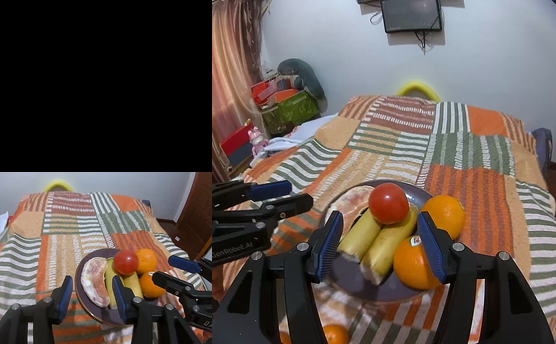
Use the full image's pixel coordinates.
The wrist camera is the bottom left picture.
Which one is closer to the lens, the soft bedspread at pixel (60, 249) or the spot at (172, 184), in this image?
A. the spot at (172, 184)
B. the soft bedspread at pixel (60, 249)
B. the soft bedspread at pixel (60, 249)
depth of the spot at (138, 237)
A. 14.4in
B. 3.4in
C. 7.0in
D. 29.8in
A. 14.4in
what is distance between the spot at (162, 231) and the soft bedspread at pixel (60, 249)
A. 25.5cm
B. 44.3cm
B. 44.3cm
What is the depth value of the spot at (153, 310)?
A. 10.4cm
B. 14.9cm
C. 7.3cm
C. 7.3cm
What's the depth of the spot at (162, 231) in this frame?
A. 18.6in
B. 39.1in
A. 18.6in
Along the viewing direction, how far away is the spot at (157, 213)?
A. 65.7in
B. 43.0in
A. 65.7in
